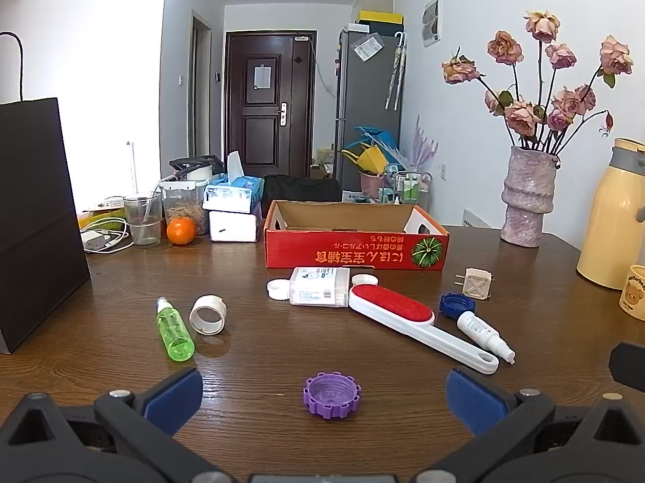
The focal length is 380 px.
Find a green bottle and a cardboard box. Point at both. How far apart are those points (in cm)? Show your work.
Green bottle: at (180, 346), depth ≈ 41.1 cm
Cardboard box: at (303, 233), depth ≈ 64.4 cm
Gap in the image plane ≈ 19.8 cm
Depth gap = 64.4 - 41.1 = 23.3 cm
Total distance = √(gap in the image plane² + depth gap²) = √(19.8² + 23.3²) = 30.6 cm
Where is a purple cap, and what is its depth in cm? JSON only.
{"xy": [331, 395], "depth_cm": 36.8}
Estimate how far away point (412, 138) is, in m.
2.81
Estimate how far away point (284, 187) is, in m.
2.12
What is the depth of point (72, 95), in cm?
242.9
